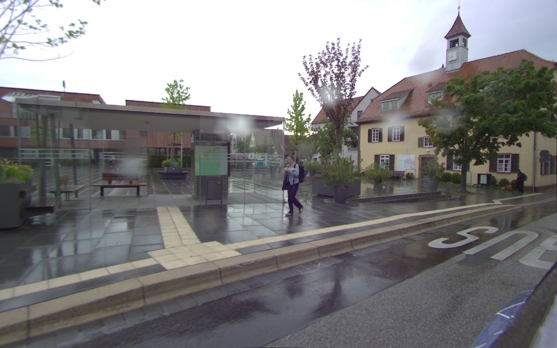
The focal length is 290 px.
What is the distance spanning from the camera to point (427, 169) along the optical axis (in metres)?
16.4

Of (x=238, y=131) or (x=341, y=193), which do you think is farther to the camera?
(x=238, y=131)

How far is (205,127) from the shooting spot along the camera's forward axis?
10219 mm

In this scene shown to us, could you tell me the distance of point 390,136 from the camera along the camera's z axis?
32433 mm

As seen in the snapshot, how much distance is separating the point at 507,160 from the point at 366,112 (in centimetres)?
1519

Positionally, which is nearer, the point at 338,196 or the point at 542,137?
the point at 338,196

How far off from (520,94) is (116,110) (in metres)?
20.3

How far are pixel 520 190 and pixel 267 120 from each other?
22.6 meters

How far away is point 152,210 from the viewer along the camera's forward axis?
25.9ft

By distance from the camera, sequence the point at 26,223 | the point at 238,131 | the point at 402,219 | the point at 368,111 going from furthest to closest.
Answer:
the point at 368,111 → the point at 238,131 → the point at 402,219 → the point at 26,223

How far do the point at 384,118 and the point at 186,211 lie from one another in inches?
1172

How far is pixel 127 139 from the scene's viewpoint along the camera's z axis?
4231 centimetres

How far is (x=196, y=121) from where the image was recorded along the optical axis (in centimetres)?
957

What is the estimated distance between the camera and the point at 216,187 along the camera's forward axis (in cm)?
895

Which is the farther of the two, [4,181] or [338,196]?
[338,196]

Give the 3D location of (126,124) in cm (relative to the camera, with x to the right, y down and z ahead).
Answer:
(-477, -142, 925)

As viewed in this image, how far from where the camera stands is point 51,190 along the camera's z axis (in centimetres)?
802

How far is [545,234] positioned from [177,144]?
65.3 ft

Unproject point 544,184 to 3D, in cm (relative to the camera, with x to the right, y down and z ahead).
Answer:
(2116, 101, 2255)

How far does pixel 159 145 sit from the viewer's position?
4412 cm

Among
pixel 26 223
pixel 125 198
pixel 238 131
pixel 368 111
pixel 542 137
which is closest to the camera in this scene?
pixel 26 223

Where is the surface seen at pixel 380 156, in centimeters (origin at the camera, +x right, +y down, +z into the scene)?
(1231, -163, 3362)

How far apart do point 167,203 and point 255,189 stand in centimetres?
488
